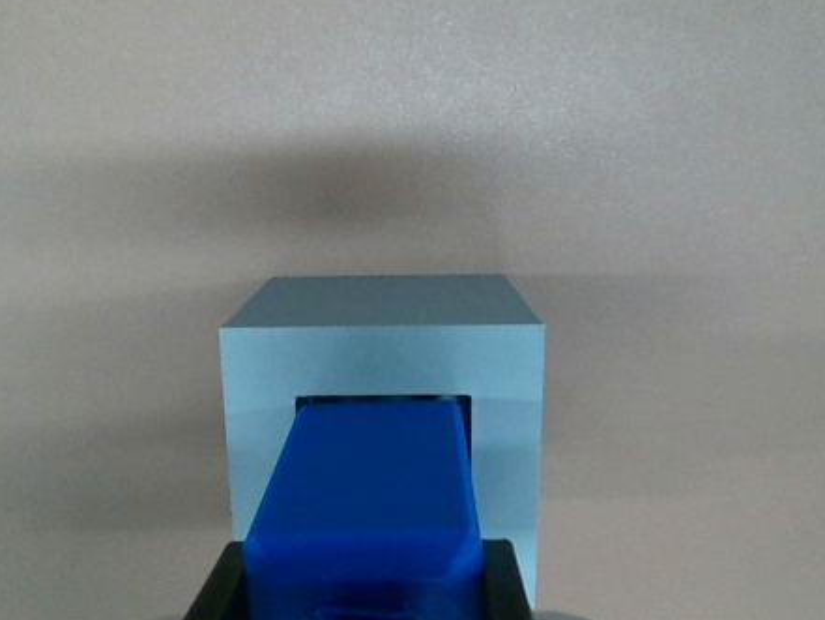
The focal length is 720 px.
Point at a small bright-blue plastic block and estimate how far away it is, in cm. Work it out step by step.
Pixel: (363, 544)
Edges: (247, 578), (479, 578)
Apparent span = 479 - 247 = 232 px
Physical span ≈ 4.3 cm
Distance = focal length · physical span / apparent span = 720 · 4.3 / 232 = 13.3 cm
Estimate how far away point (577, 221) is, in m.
0.270
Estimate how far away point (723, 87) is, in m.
0.261
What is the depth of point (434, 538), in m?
0.135
